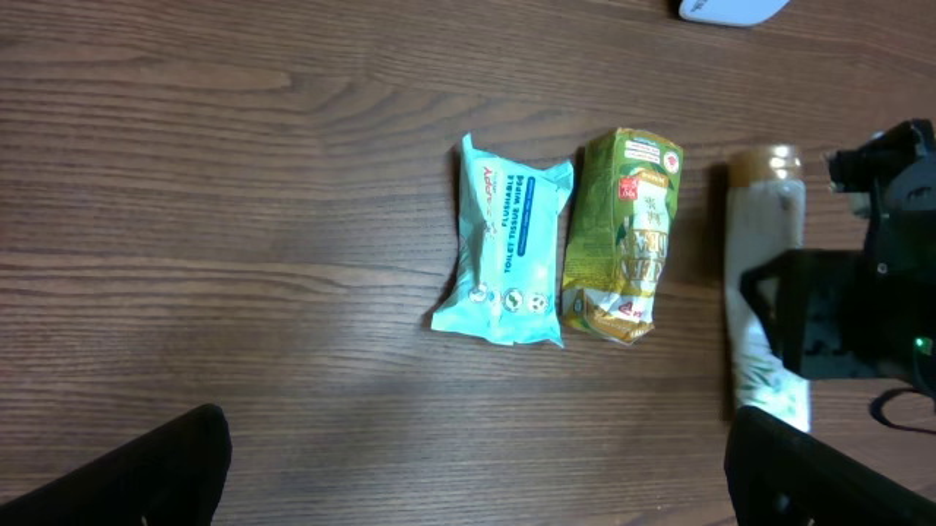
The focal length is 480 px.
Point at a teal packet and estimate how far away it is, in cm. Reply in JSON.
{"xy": [499, 307], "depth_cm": 28.3}
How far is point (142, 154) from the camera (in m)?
0.275
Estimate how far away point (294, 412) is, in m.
0.278
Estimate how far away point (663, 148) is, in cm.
30.5
